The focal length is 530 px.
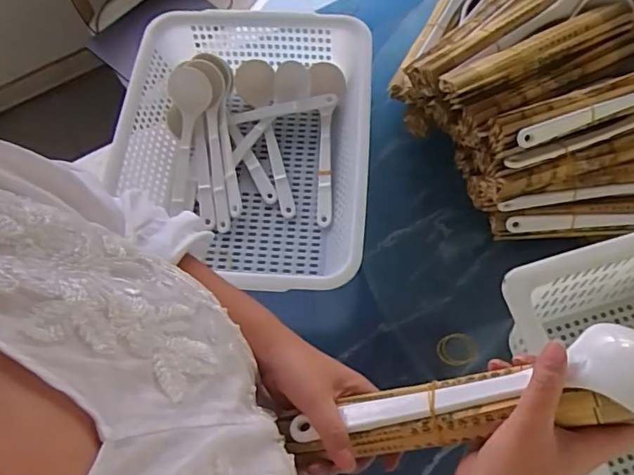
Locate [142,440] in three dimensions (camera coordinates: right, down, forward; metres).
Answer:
(-0.084, 0.098, 0.254)

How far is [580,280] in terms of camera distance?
1.938 feet

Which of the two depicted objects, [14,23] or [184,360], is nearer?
[184,360]

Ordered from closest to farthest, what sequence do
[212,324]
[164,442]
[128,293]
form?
[164,442]
[128,293]
[212,324]

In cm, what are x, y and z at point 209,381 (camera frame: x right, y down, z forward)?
(-6.6, 8.8, 32.6)

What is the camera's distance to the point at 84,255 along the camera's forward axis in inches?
11.95

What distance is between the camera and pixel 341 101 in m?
0.892

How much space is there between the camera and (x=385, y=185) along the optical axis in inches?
33.16

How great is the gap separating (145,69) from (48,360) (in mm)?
726

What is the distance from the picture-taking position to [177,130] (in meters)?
0.886

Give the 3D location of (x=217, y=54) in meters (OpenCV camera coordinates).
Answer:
(-0.166, -0.305, 0.882)

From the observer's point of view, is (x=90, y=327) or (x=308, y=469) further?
(x=308, y=469)

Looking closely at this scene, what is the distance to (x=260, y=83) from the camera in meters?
0.914

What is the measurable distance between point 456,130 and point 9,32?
186.2 centimetres

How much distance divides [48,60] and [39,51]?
40mm

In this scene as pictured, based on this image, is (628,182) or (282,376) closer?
(282,376)

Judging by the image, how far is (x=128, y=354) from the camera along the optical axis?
282 mm

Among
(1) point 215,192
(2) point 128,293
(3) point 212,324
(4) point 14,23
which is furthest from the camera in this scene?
(4) point 14,23

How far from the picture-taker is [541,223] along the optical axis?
0.716m

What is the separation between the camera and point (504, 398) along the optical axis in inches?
13.85

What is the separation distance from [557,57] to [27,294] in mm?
668

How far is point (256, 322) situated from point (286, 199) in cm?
40.4

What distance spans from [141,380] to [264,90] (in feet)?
2.361
